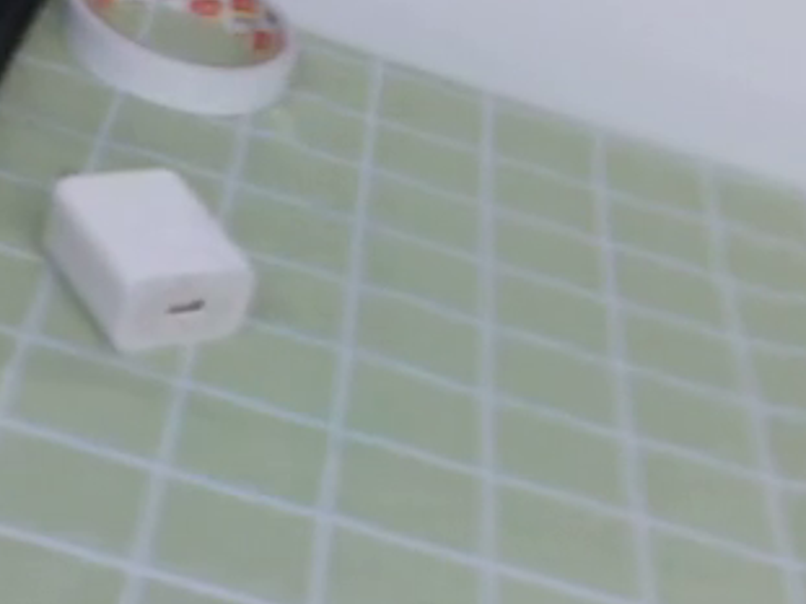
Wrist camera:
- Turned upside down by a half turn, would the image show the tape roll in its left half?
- no
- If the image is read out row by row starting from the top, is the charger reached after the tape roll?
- yes
